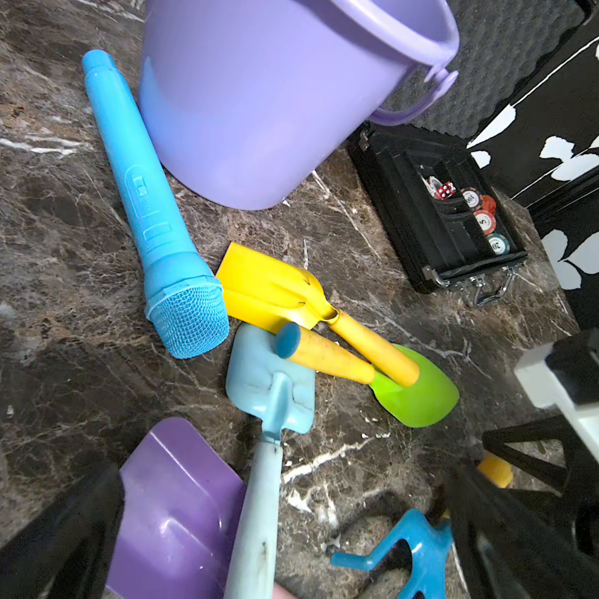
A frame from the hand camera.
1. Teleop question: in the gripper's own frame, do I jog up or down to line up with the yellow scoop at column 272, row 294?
Down
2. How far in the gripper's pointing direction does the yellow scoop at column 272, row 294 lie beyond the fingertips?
16.6 cm
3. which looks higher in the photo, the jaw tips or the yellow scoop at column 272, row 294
The yellow scoop at column 272, row 294
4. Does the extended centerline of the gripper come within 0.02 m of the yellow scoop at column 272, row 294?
Nope
